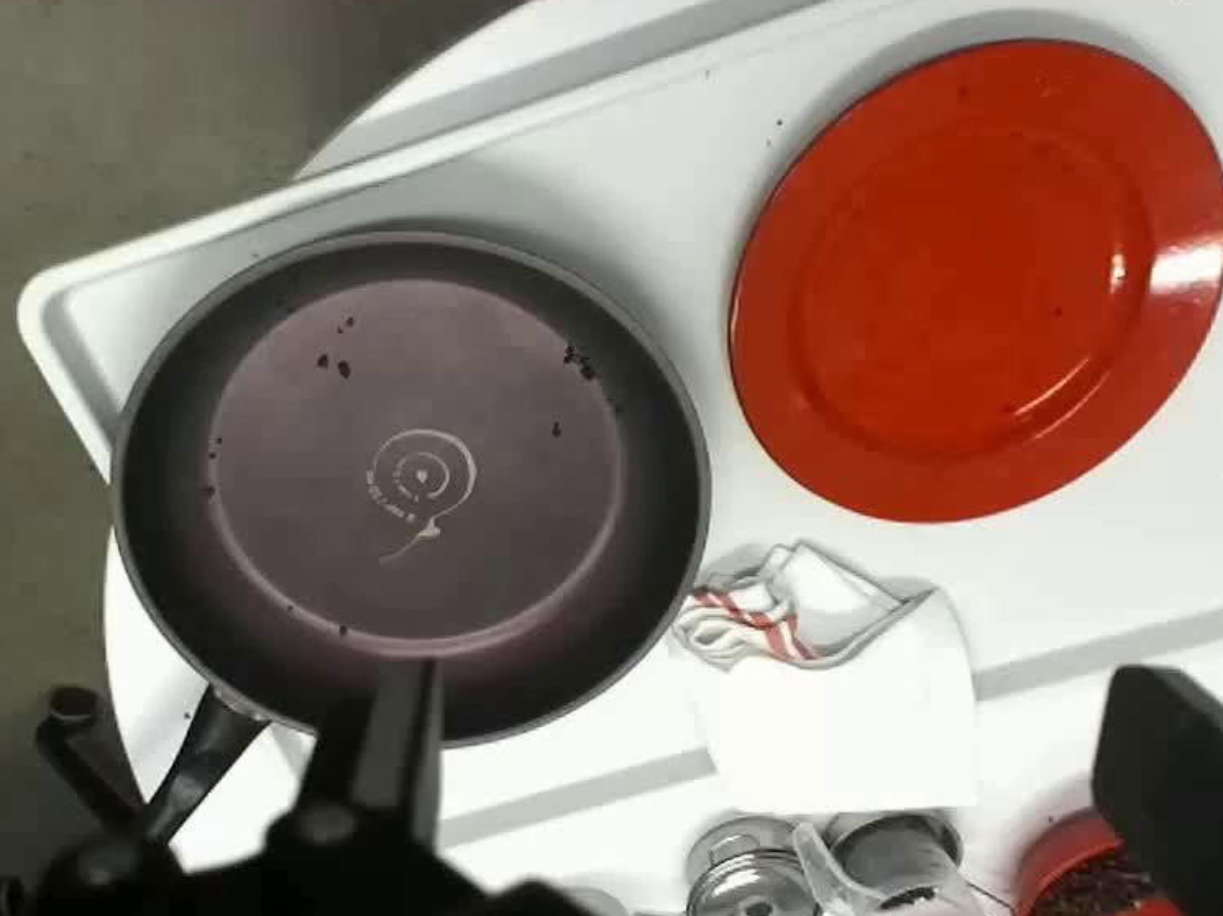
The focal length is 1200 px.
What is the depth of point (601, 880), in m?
0.87
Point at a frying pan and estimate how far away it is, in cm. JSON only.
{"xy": [409, 460], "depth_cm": 67.5}
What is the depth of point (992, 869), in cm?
88.5
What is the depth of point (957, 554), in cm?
73.0
